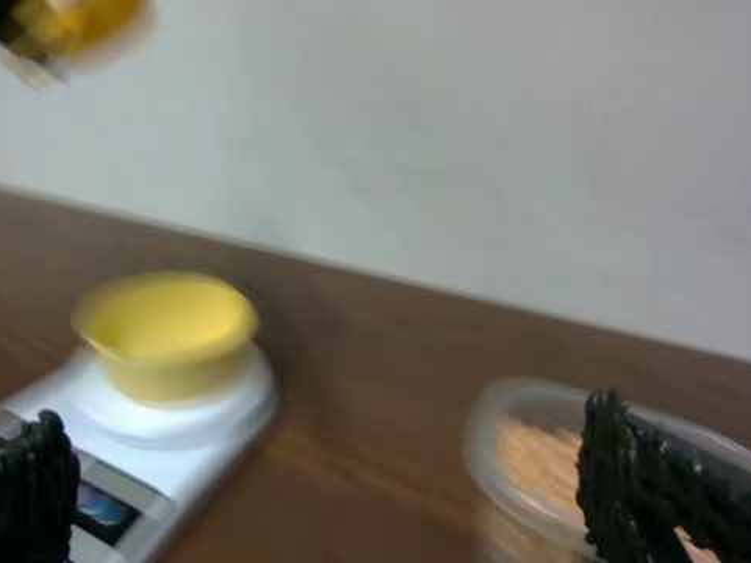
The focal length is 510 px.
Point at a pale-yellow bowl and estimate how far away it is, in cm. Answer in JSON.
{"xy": [166, 322], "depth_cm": 41.7}
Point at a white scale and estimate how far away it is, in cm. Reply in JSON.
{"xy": [158, 451], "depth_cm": 33.2}
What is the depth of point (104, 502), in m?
0.30
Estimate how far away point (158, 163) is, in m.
0.75
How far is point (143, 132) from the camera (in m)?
0.74
